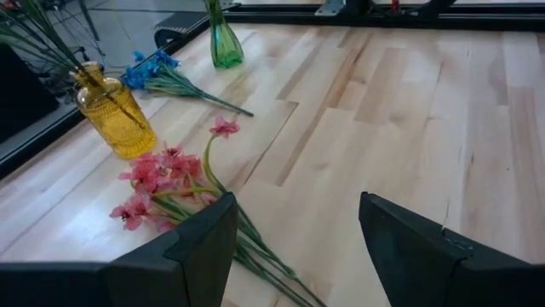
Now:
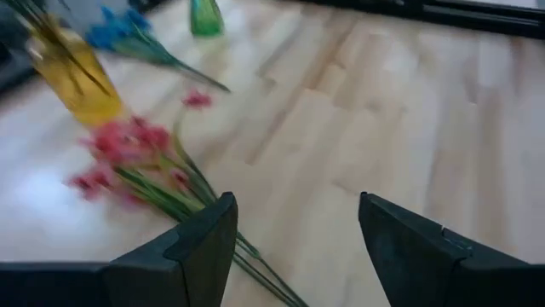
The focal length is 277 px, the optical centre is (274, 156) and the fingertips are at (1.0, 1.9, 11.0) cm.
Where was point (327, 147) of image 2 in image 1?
[353, 163]
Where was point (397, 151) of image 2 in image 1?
[426, 160]
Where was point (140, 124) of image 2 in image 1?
[173, 155]
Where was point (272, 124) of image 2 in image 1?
[297, 144]
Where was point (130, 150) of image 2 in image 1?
[165, 179]
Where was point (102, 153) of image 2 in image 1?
[140, 184]
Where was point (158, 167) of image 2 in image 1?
[192, 194]
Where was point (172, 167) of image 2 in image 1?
[204, 193]
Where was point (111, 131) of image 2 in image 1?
[147, 163]
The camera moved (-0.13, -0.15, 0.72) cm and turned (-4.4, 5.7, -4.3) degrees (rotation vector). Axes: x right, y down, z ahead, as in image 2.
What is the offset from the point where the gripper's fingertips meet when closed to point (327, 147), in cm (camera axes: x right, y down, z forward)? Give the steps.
Match in image 1: (353, 163)
Lens distortion: small
With the camera's turn undone = (353, 163) rotated by (4.4, -5.7, 4.3) degrees = (324, 147)
Parallax in x = 324 − 327 = -3 px, too small to triangulate
Estimated depth ≈ 32.5 cm
Right of the camera ≈ 6.2 cm
Down from the camera ≈ -0.9 cm
Offset = (right, down, depth) − fingertips = (6.2, -0.9, 32.5) − (1.0, 1.9, 11.0) = (5.2, -2.8, 21.5) cm
If I closed now, would that point be between the fingertips? no
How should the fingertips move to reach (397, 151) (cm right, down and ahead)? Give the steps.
Match in image 1: (426, 160)
Lens distortion: small
With the camera's turn undone = (426, 160) rotated by (4.4, -5.7, 4.3) degrees = (392, 149)
Parallax in x = 392 − 397 = -5 px, too small to triangulate
Estimated depth ≈ 31.8 cm
Right of the camera = (x − centre x) × depth ÷ focal length = (397 − 274) × 31.8 ÷ 277 = 14.1 cm
Down from the camera = (y − centre y) × depth ÷ focal length = (151 − 156) × 31.8 ÷ 277 = -0.6 cm
Offset = (right, down, depth) − fingertips = (14.1, -0.6, 31.8) − (1.0, 1.9, 11.0) = (13.1, -2.5, 20.8) cm
If I closed now, would that point be between the fingertips? no
